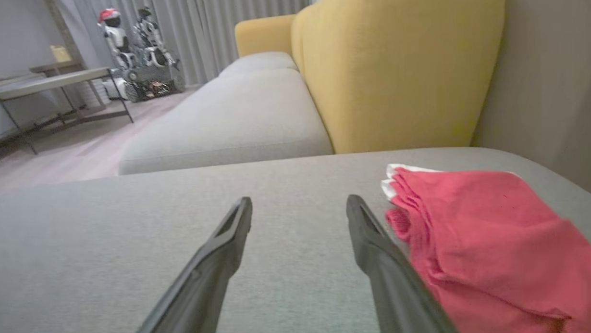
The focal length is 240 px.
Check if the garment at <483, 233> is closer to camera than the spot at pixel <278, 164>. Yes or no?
Yes
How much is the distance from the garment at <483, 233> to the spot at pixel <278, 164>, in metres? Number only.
0.293
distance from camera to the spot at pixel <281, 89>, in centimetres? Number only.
96.4
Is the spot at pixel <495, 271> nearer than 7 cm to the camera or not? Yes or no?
No
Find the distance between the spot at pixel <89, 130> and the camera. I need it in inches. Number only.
82.6
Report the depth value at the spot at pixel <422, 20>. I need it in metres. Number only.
0.420
